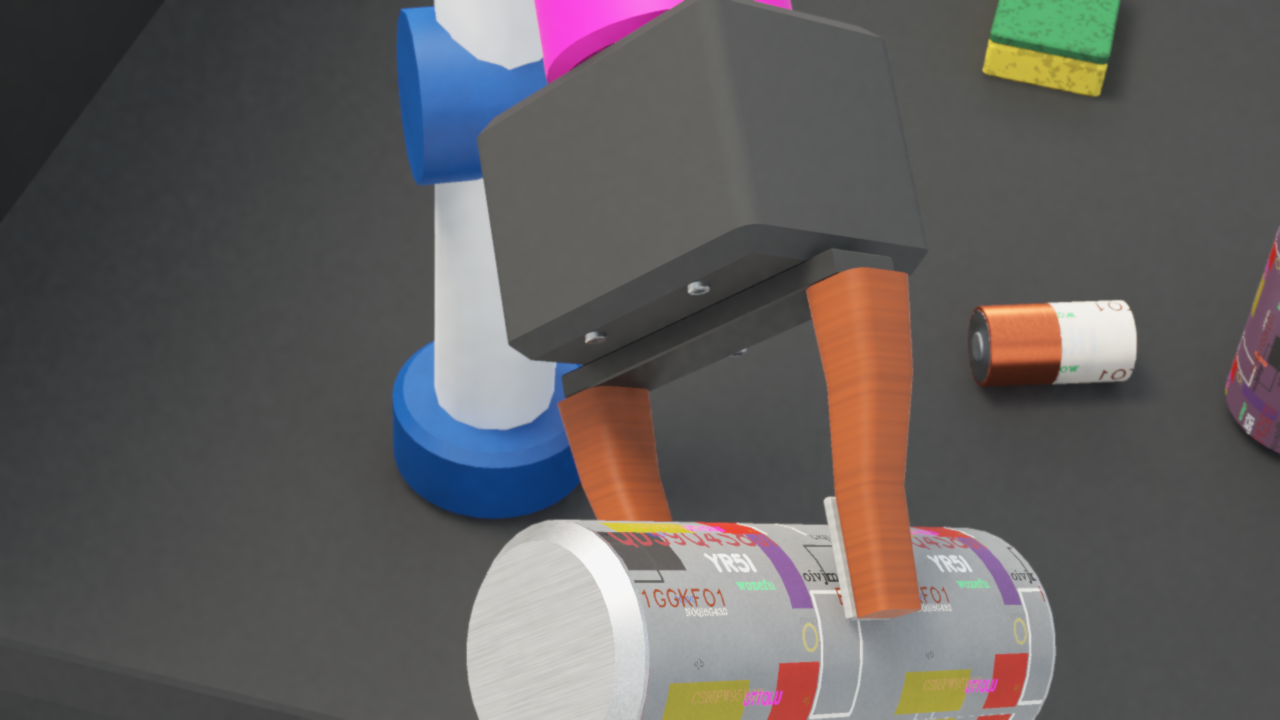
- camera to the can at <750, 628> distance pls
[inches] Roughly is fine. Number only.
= 17
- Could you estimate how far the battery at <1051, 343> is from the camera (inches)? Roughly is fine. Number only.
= 35
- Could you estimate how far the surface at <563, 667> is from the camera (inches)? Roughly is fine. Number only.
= 17
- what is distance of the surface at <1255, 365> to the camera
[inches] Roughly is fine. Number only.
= 34
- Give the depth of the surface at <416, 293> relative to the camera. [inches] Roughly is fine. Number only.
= 36
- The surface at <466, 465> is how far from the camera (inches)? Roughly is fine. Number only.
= 32
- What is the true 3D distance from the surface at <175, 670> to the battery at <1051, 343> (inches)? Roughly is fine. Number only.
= 14
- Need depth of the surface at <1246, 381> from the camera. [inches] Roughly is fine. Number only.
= 35
